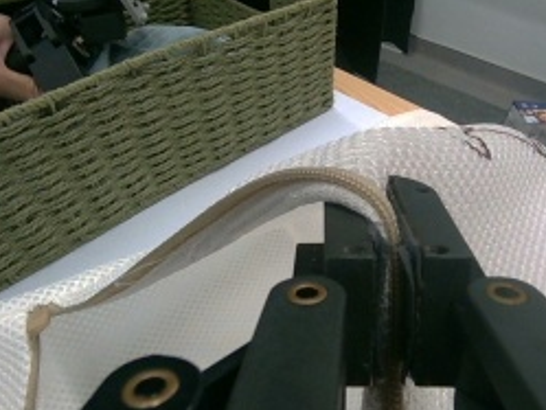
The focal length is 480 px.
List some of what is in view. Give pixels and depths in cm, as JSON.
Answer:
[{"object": "basket", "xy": [112, 147], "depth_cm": 34.5}]

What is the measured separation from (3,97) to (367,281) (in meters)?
0.39

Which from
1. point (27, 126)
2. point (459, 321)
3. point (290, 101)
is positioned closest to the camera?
point (459, 321)

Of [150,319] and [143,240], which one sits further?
[143,240]

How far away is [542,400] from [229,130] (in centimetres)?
36.9

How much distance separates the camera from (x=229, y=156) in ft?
1.37

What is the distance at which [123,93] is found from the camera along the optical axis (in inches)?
12.95

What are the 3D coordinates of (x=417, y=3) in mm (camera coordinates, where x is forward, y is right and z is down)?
(1698, 539, -753)

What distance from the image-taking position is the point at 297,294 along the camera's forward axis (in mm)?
72

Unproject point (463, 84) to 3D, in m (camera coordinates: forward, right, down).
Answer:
(1.651, 0.695, -0.440)

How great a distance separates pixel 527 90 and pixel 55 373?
1690mm

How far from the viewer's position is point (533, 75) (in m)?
1.50

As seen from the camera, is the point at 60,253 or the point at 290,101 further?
the point at 290,101

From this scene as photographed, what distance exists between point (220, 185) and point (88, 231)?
0.343 ft

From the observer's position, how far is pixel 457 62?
5.577ft

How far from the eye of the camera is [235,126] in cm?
40.4

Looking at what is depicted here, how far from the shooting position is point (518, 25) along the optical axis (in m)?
1.46

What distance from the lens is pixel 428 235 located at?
80 mm
